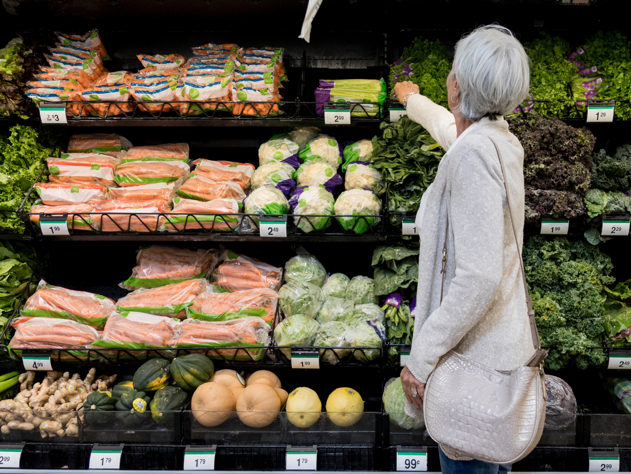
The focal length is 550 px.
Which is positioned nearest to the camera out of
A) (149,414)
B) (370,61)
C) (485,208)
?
(485,208)

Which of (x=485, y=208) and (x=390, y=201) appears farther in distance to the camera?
(x=390, y=201)

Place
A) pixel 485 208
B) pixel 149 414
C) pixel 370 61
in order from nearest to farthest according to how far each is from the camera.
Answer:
pixel 485 208 → pixel 149 414 → pixel 370 61

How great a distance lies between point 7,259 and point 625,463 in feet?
9.70

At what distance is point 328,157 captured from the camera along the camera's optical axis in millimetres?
2775

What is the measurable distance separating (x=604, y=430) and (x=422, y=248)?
4.48ft

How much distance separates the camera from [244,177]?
2737mm

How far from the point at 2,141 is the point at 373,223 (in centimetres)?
187

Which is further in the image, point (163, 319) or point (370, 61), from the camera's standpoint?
point (370, 61)

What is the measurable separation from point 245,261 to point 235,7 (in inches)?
49.1

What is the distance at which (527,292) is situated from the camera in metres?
1.60

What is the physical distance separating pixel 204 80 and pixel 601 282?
2053mm

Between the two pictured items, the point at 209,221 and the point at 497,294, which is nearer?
the point at 497,294

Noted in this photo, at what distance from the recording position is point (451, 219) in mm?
1502

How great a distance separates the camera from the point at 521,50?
4.87 feet

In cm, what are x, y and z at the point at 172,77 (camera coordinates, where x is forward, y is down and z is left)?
(258, -75, 67)

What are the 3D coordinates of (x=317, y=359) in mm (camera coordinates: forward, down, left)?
(2329, 517, -7)

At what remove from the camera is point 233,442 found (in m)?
2.27

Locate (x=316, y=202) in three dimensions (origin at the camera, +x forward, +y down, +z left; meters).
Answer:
(2.43, -0.15, 0.00)

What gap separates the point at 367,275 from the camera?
118 inches

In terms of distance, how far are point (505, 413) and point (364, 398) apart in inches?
50.8

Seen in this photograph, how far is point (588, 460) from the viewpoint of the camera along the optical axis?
230cm

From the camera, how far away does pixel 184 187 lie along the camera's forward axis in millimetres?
2580
